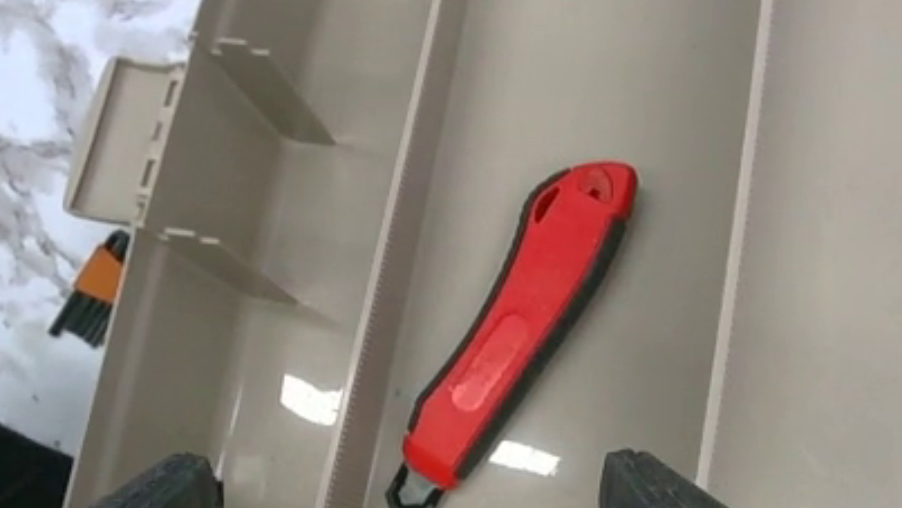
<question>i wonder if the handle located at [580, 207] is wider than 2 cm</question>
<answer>yes</answer>
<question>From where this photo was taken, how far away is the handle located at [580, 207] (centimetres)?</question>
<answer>approx. 33.4 cm</answer>
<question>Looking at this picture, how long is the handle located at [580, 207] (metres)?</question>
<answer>approx. 0.139 m</answer>
